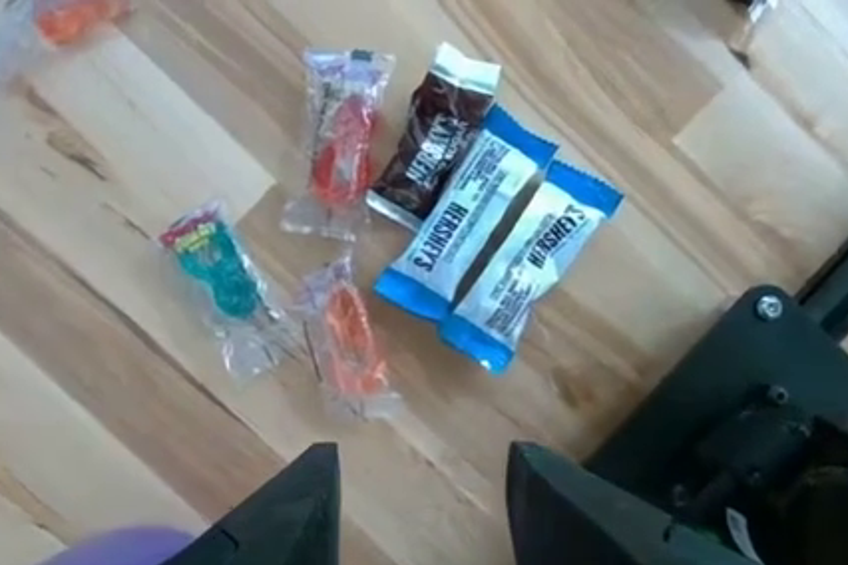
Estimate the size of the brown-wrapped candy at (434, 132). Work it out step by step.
Real span: about 7.3 cm
Endpoints: (389, 217), (474, 60)
Span in pixels = sqrt((474 - 389)^2 + (217 - 60)^2) = 179 px
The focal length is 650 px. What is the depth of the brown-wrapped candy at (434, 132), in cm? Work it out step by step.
Distance from the camera = focal length * real span / span in pixels = 650 * 7.3 / 179 = 26.5 cm
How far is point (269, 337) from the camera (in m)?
0.283
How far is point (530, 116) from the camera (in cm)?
28.2
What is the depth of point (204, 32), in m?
0.277
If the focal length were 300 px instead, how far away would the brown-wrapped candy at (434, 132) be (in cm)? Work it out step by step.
Distance from the camera = focal length * real span / span in pixels = 300 * 7.3 / 179 = 12.2 cm
